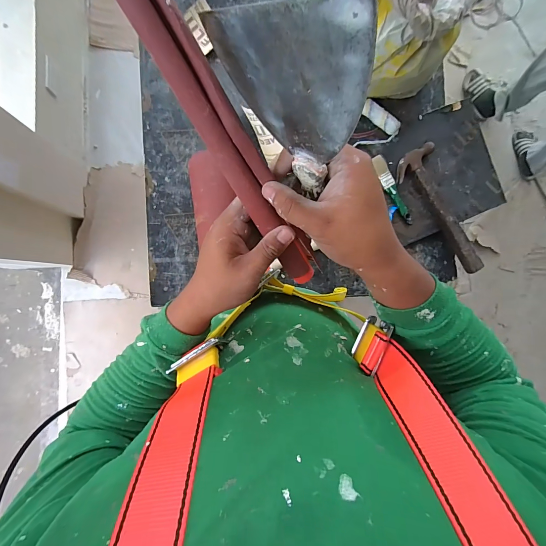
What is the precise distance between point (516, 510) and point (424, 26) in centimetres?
66.5

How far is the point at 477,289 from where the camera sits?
1716 mm

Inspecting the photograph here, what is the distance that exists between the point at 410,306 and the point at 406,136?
62.4cm

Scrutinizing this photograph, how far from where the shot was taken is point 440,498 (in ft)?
0.621

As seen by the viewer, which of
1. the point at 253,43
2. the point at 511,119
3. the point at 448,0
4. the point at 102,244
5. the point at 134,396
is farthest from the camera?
the point at 511,119

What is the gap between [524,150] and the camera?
5.425 feet

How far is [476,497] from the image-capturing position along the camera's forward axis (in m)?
0.189

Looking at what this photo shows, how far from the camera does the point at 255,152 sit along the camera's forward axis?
0.240 m

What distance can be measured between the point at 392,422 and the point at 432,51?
720mm

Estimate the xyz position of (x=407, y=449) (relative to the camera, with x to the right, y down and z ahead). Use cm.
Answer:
(10.1, 13.2, 21.9)

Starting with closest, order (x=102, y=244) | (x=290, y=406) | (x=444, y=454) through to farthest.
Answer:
(x=444, y=454) < (x=290, y=406) < (x=102, y=244)

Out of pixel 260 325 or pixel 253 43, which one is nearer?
pixel 253 43

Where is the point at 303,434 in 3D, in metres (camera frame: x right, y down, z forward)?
(0.024, 0.130, 0.235)

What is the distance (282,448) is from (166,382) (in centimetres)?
17.2

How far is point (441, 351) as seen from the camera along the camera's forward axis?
31.5 centimetres

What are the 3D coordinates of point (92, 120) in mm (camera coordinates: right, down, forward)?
(-855, -720, 1386)

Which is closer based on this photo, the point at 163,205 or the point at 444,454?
the point at 444,454

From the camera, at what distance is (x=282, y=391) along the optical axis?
10.92 inches

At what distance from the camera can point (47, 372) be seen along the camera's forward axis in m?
1.431

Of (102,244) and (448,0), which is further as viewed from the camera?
(102,244)

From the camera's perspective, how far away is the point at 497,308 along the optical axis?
168.5cm

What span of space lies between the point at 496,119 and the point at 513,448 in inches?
75.21

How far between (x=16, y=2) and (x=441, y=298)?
1.594 meters
